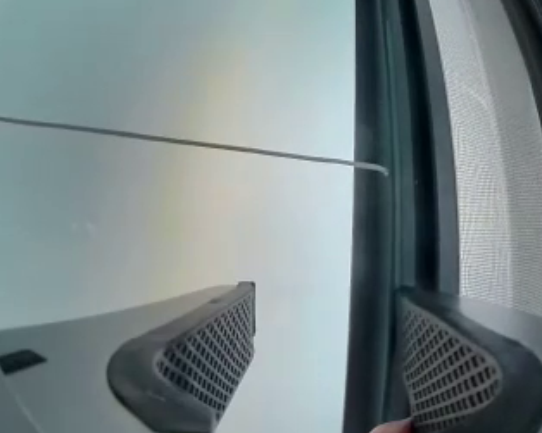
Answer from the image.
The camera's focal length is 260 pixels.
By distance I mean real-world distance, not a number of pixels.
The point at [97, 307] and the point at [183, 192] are 10.7 centimeters apart.
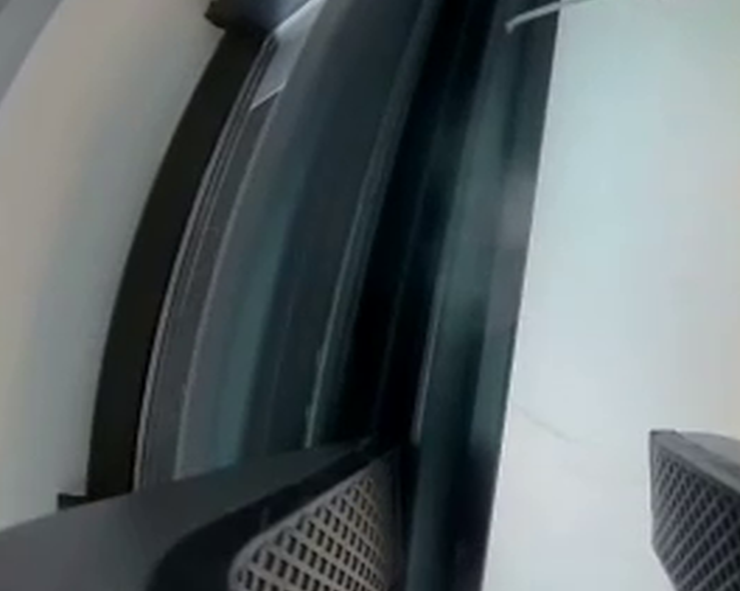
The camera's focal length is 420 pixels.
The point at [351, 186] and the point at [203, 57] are 84.7 centimeters apart.
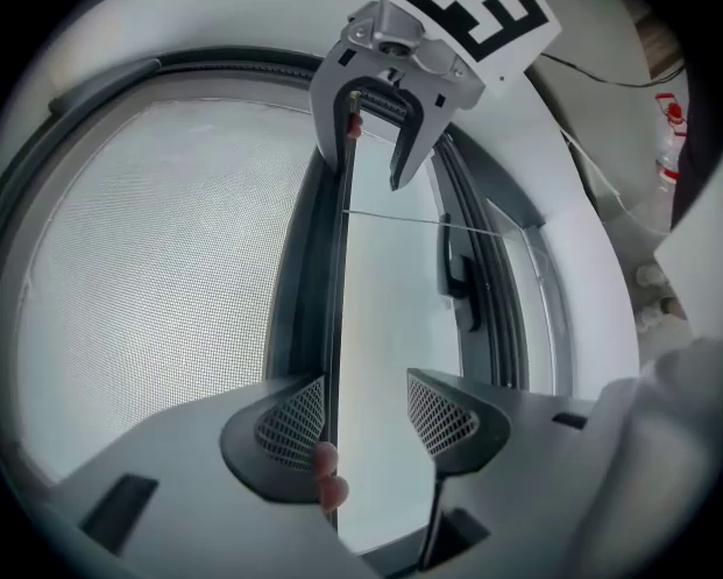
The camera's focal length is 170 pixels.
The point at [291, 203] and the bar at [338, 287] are 17.3 centimeters apart.
